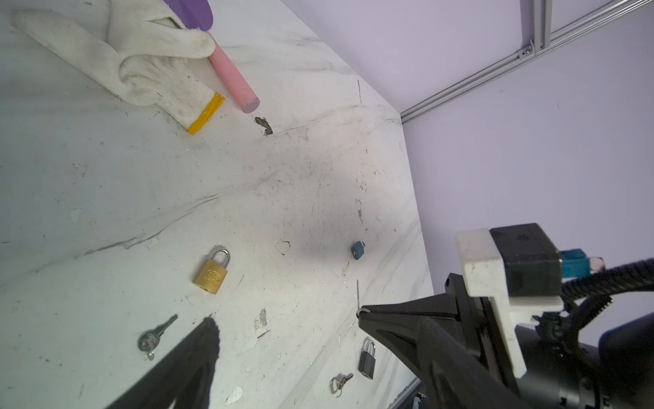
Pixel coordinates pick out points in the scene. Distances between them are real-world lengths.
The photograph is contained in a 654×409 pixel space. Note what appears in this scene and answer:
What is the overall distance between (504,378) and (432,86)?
795 mm

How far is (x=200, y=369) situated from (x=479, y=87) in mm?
925

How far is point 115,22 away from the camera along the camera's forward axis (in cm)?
21.8

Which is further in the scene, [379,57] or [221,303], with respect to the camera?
[379,57]

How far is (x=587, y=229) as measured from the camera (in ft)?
1.773

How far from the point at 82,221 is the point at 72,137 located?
0.216 ft

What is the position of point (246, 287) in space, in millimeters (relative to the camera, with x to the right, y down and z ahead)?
(-87, 93, 267)

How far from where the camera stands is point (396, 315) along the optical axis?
197 mm

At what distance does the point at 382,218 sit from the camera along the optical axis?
0.550 meters

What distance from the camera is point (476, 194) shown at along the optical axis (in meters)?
0.699

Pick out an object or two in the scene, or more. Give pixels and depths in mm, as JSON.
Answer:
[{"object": "blue padlock", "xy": [357, 250], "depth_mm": 430}, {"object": "loose key", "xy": [153, 337], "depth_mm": 196}]

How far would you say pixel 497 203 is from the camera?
0.663 metres

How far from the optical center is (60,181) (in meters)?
0.178

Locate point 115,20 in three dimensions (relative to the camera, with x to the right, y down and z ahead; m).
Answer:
(-0.196, -0.161, 0.218)

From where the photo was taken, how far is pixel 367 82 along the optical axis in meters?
0.703

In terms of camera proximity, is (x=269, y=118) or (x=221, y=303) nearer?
(x=221, y=303)

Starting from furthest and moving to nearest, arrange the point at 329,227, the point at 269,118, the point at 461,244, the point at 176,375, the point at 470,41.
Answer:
the point at 470,41, the point at 329,227, the point at 269,118, the point at 461,244, the point at 176,375

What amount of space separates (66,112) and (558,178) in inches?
35.51
